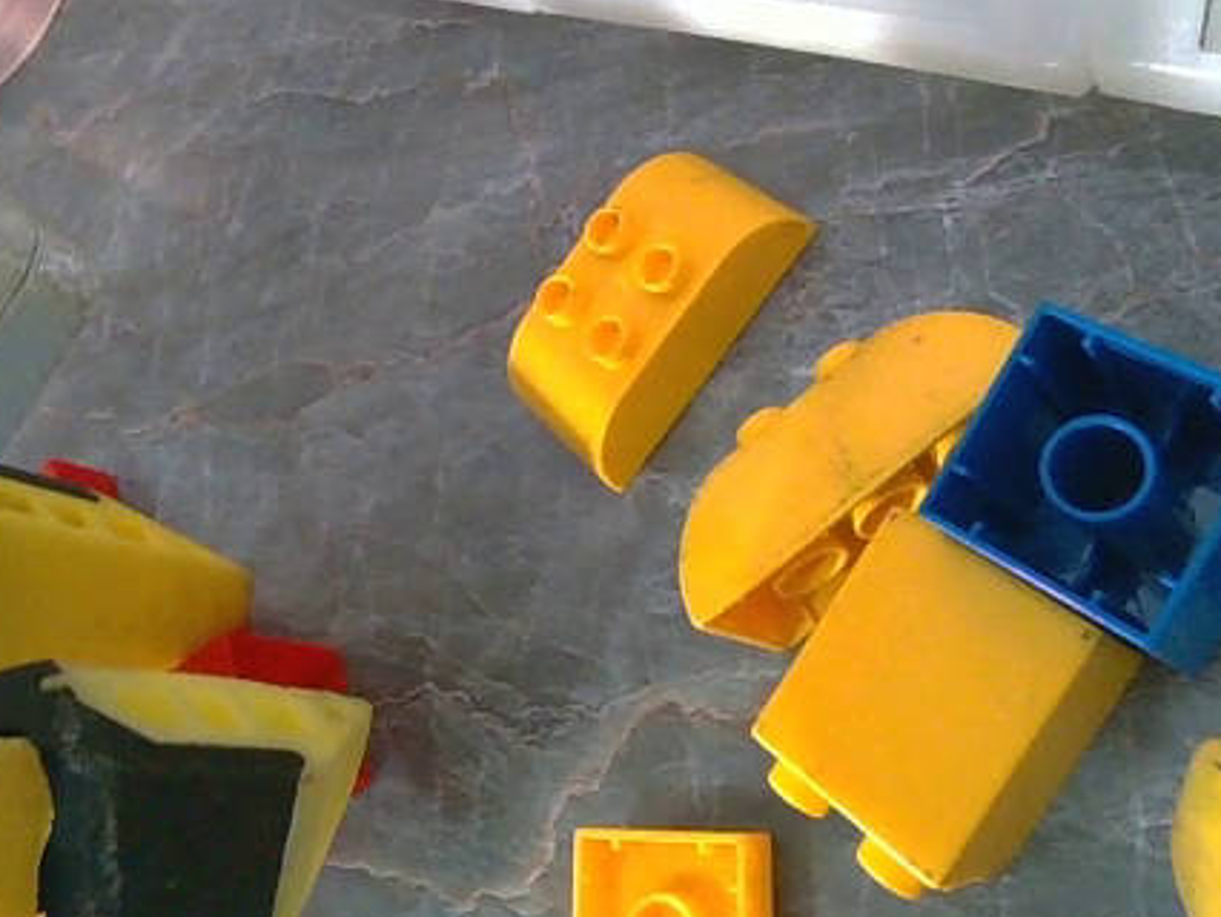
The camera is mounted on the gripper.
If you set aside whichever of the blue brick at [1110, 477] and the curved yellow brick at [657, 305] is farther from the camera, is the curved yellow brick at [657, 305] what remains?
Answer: No
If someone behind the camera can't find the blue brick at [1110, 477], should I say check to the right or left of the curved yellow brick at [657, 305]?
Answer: Right
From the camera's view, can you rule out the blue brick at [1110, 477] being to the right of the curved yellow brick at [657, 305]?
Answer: No
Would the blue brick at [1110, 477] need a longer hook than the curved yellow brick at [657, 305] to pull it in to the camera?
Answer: No
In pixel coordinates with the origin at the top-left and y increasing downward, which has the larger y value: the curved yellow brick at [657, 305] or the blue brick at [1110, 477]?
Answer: The blue brick
